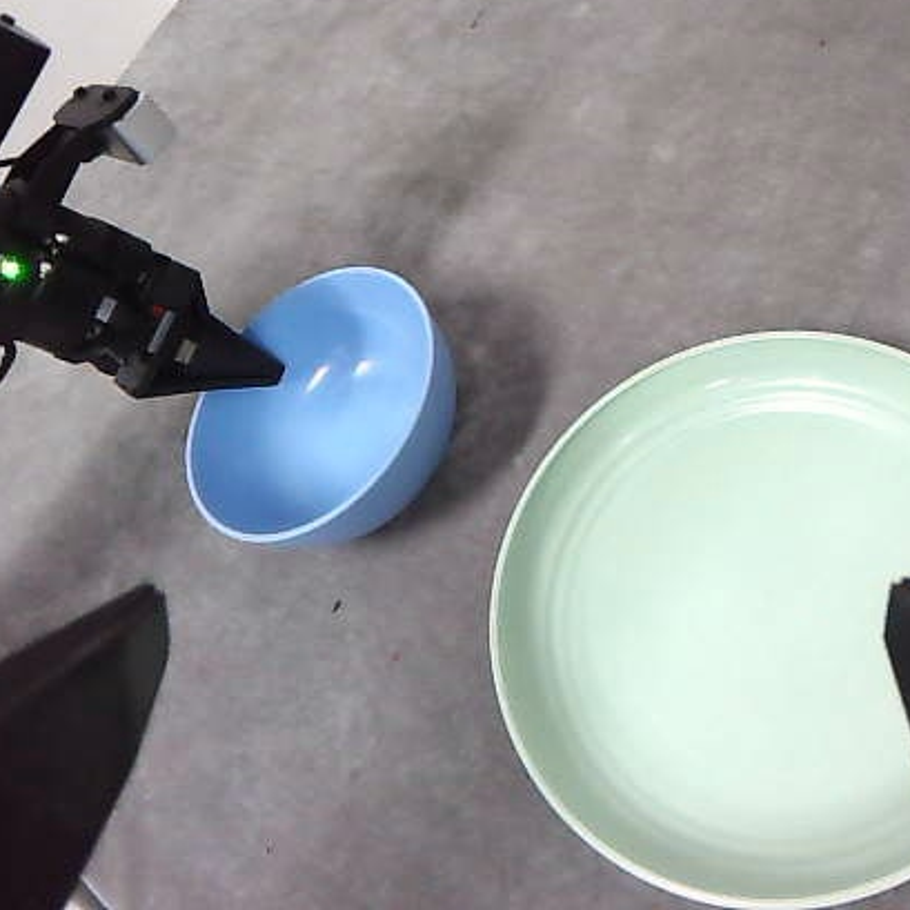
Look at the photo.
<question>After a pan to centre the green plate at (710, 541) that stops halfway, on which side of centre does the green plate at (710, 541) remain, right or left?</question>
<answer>right</answer>
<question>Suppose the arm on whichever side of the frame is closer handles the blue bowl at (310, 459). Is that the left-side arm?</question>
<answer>yes</answer>
